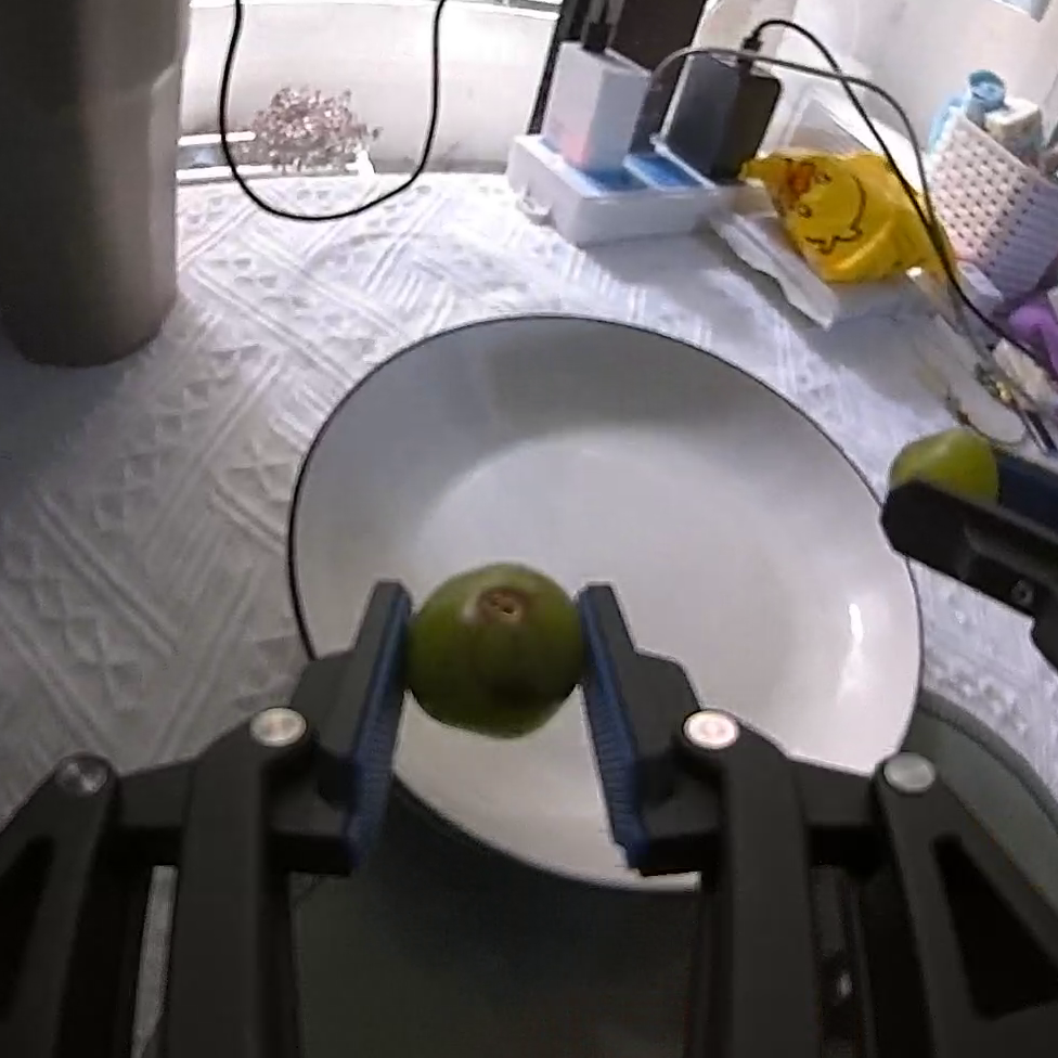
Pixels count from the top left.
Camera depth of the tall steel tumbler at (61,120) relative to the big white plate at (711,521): closer.
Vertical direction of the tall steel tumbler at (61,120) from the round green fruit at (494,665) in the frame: up
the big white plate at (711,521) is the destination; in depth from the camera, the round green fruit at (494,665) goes farther
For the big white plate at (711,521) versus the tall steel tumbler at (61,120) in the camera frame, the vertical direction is down.
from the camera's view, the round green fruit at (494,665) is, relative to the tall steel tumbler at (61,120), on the right.
